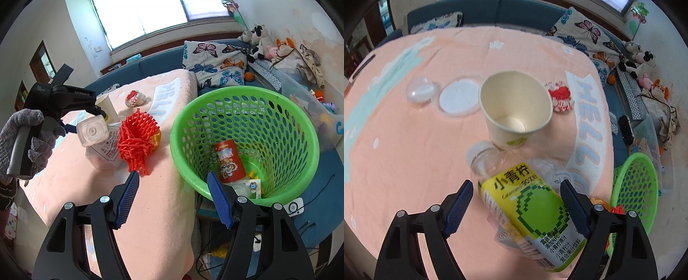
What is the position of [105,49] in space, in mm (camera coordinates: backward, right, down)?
(-1598, -1117, -1464)

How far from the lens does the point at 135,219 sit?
147 mm

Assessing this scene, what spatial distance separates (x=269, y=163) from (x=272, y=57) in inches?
34.62

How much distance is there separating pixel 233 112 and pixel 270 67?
768 mm

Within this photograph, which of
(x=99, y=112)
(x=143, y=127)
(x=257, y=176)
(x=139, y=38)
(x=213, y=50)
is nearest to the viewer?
(x=143, y=127)

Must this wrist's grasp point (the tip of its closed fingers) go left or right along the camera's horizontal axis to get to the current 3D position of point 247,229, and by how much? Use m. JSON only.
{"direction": "right", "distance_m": 0.036}

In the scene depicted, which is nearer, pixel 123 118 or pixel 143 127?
pixel 143 127

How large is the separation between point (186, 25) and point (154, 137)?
197.2cm

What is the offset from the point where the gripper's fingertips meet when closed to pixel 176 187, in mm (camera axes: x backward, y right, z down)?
(-42, 3, 29)

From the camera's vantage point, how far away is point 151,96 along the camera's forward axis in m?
0.41

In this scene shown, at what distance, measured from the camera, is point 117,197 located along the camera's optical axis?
0.250ft

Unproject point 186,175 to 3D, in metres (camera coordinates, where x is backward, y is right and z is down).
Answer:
(-0.163, 0.017, 0.046)

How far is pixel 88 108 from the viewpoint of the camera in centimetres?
20.3

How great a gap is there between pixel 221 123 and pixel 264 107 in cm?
12.1

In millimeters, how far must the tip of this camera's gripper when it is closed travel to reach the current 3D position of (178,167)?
47

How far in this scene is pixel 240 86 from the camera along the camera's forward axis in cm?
26.8

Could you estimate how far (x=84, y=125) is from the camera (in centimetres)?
18.7

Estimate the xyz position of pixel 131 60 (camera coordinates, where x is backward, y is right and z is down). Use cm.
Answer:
(-133.2, -50.0, -93.9)

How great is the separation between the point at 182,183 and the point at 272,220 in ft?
0.46

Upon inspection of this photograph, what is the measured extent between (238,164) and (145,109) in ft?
0.92

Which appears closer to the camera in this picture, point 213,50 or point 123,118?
point 123,118

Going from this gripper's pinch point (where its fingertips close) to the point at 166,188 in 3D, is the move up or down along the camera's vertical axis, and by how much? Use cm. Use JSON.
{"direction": "down", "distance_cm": 3.0}

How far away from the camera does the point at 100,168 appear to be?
23.0cm

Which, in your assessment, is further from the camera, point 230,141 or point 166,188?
point 230,141

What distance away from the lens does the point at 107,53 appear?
1671 millimetres

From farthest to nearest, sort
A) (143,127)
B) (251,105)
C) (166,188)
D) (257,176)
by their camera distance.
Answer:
(257,176) → (251,105) → (143,127) → (166,188)

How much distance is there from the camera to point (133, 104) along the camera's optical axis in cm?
36.9
